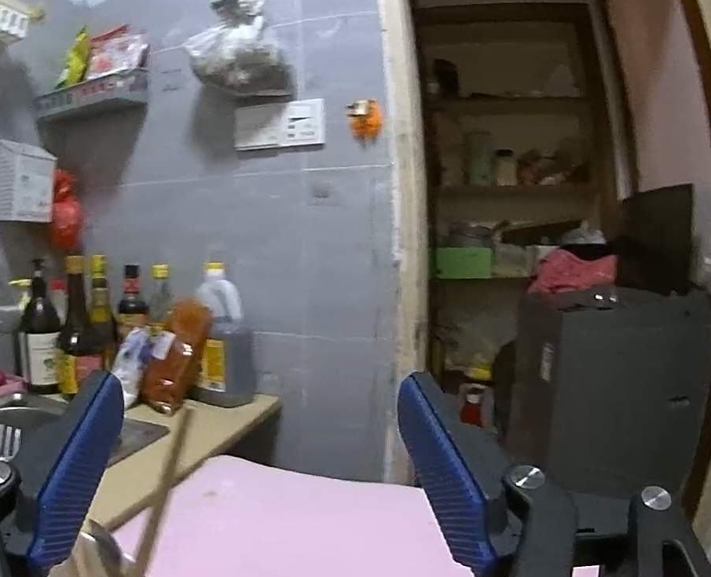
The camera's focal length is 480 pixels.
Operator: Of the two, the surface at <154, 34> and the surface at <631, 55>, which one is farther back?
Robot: The surface at <631, 55>.
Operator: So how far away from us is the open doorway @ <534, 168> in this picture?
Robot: About 196.5 centimeters.
